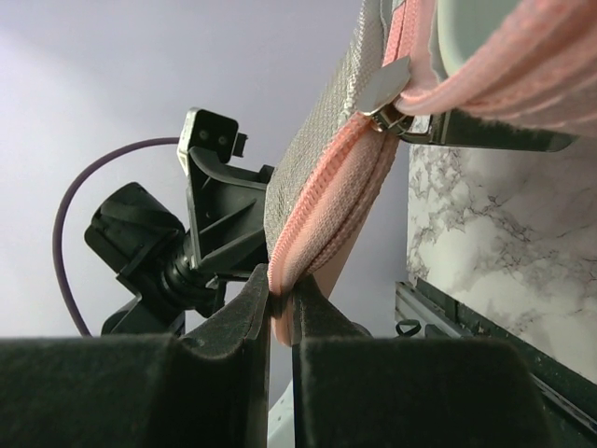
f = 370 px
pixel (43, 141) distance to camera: 0.648 meters
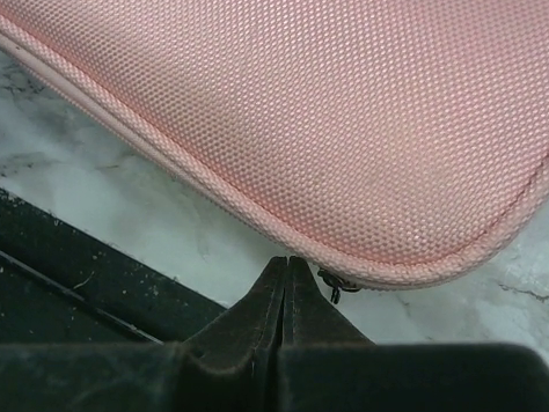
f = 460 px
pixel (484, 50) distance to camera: 0.106 meters
